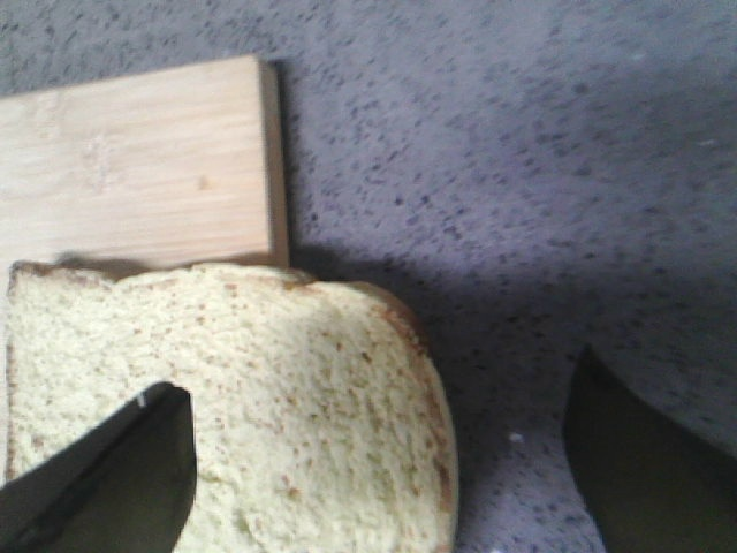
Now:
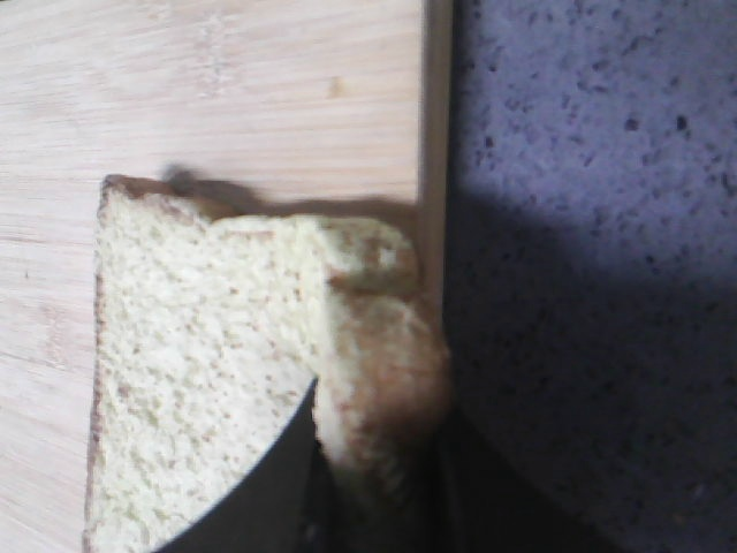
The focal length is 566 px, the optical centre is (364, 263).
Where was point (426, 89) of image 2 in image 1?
[269, 182]
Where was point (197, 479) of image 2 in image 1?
hidden
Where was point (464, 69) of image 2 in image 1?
[291, 172]
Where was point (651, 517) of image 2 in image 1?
hidden
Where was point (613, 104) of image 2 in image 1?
[386, 190]
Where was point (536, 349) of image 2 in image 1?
hidden
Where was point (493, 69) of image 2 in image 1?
[311, 171]
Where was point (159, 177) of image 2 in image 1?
[48, 260]
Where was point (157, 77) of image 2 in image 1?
[47, 181]
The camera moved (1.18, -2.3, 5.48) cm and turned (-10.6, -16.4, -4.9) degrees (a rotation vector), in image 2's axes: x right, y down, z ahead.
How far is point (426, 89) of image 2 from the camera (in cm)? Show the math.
In image 1: (269, 182)
Lens distortion: small
With the camera's turn undone = (269, 182) rotated by (10.6, 16.4, 4.9) degrees = (444, 70)
Shift in y = 70 - 89 = -19 px
Pixels from centre = 70 - 263 = -193 px
Depth = (focal length · move down - pixels from centre · move ahead) / shift = (566 · (-2.3) - (-193) · 5.48) / (-19) = (-1301.8 - (-1057.64)) / (-19) = -244.16 / (-19) = 12.9 cm
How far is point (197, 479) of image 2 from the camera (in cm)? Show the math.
In image 1: hidden, so can't triangulate
Estimated depth ≈ 14.2 cm
